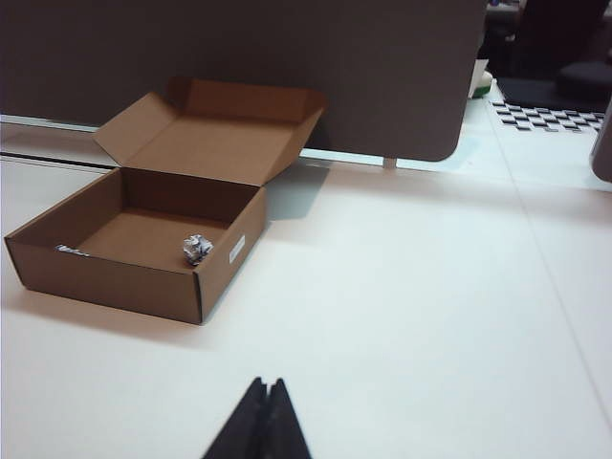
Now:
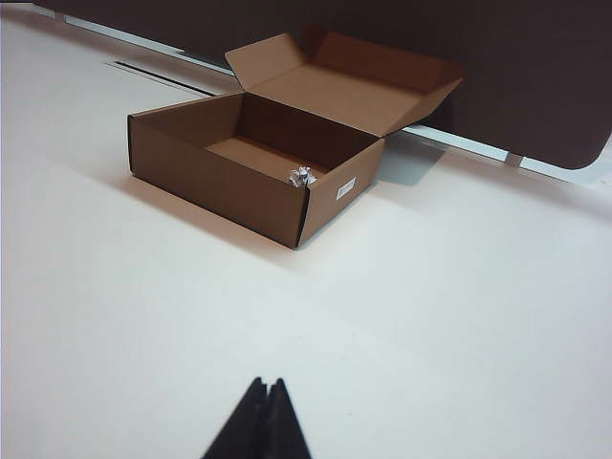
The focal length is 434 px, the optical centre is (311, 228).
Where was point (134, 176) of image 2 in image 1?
[28, 289]
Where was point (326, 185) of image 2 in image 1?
[215, 259]
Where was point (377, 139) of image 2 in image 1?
[258, 188]
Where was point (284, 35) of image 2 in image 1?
[149, 95]
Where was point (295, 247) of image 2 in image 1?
[201, 322]
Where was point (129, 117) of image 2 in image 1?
[6, 239]
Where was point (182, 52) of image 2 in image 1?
[53, 120]
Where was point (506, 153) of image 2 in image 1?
[381, 158]
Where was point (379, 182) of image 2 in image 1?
[272, 222]
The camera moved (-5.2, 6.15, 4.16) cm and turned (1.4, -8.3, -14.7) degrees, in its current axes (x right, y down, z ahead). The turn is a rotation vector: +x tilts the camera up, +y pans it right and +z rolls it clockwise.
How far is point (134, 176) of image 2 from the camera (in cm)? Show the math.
Same point in image 1: (28, 289)
Lens distortion: small
Without the rotation = (28, 289) rotated by (-1.4, 8.3, 14.7) degrees = (103, 234)
Shift in y = 234 − 176 = 58 px
Pixels from centre = 234 − 228 = 6 px
Depth = (focal length × move down − pixels from centre × move ahead) / shift = (434 × 6.15 − 6 × 4.16) / 58 = (2669.1 − 24.96) / 58 = 2644.14 / 58 = 45.6 cm
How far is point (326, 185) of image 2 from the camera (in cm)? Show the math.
Same point in image 1: (215, 259)
Lens distortion: small
Without the rotation = (215, 259) rotated by (-1.4, 8.3, 14.7) degrees = (273, 252)
Shift in y = 252 − 185 = 67 px
Pixels from centre = 252 − 228 = 24 px
Depth = (focal length × move down − pixels from centre × move ahead) / shift = (434 × 6.15 − 24 × 4.16) / 67 = (2669.1 − 99.84) / 67 = 2569.26 / 67 = 38.3 cm
